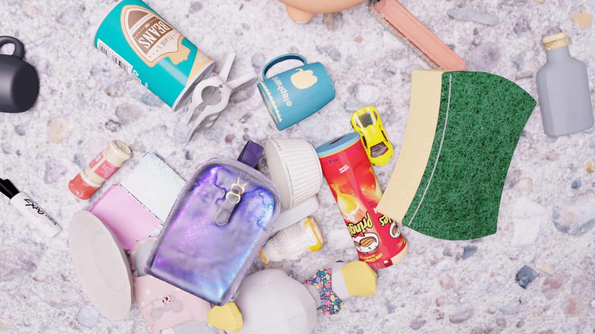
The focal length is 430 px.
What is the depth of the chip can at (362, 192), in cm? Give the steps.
Edge pixels: (334, 138), (391, 265)
Real size parallel to the image plane ≈ 22.9 cm
Apparent size = √((391 - 334)² + (265 - 138)²) = 139 px
Depth = focal length · real size / apparent size = 430 · 22.9 / 139 = 70.8 cm
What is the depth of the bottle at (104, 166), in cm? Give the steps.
Edge pixels: (74, 195), (126, 144)
Real size parallel to the image plane ≈ 11.8 cm
Apparent size = √((126 - 74)² + (195 - 144)²) = 73 px
Depth = focal length · real size / apparent size = 430 · 11.8 / 73 = 69.5 cm
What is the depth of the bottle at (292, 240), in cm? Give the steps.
Edge pixels: (262, 259), (320, 230)
Real size parallel to the image plane ≈ 11.1 cm
Apparent size = √((320 - 262)² + (259 - 230)²) = 65 px
Depth = focal length · real size / apparent size = 430 · 11.1 / 65 = 73.4 cm
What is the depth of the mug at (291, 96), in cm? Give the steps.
Edge pixels: (263, 101), (325, 69)
Real size parallel to the image plane ≈ 10.9 cm
Apparent size = √((325 - 263)² + (101 - 69)²) = 70 px
Depth = focal length · real size / apparent size = 430 · 10.9 / 70 = 67.0 cm
